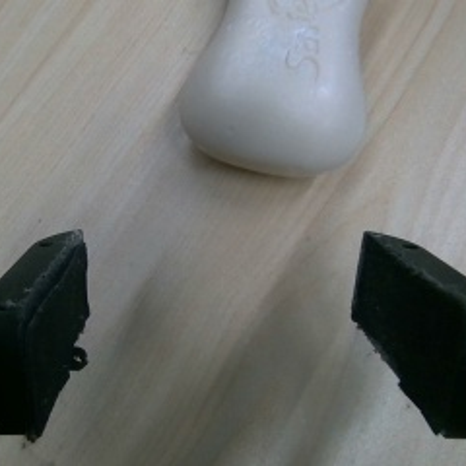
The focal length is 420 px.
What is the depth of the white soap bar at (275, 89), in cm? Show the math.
Real size: about 4.9 cm
Edge pixels: (181, 89), (362, 89)
Size in the image = 362 - 181 = 181 px
Depth = focal length * real size / size in the image = 420 * 4.9 / 181 = 11.4 cm
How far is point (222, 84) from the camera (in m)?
0.110
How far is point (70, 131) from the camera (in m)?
0.142
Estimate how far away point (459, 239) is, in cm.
12.6
